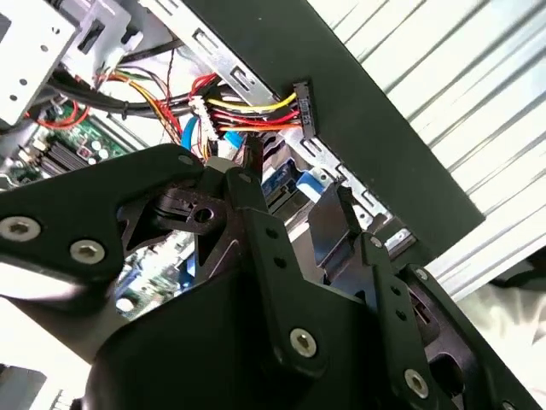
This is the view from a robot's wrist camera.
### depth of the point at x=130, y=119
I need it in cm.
It's 32.2 centimetres away.

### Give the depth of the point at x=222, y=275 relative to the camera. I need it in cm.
Its depth is about 8.1 centimetres.

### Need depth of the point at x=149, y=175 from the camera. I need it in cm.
It's roughly 9.2 centimetres from the lens.

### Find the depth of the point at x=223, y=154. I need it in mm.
Around 326 millimetres.

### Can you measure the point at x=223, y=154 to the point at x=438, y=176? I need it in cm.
About 20.3 centimetres, straight-line.

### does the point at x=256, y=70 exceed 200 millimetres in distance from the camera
No

